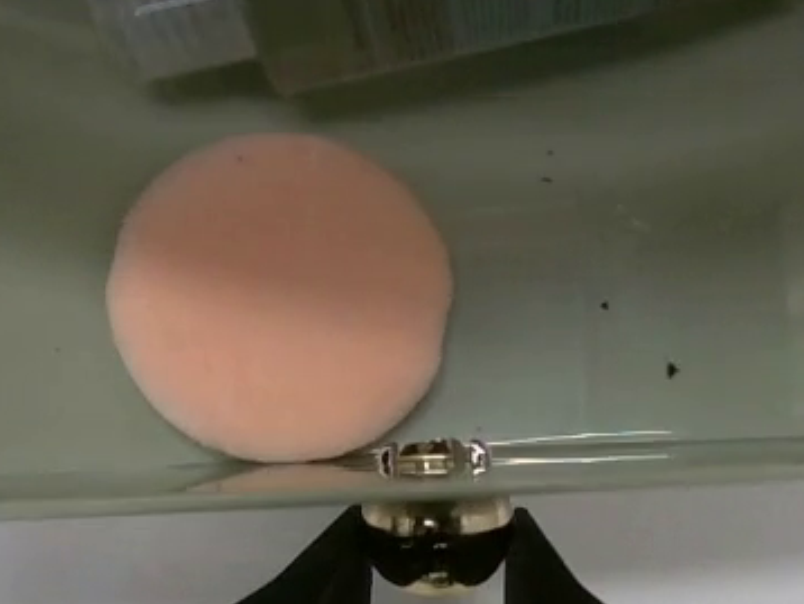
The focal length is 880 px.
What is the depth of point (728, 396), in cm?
18.4
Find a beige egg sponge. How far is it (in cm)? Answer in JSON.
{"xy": [281, 286], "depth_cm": 15.8}
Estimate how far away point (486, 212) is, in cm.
18.1
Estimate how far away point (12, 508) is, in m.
0.18
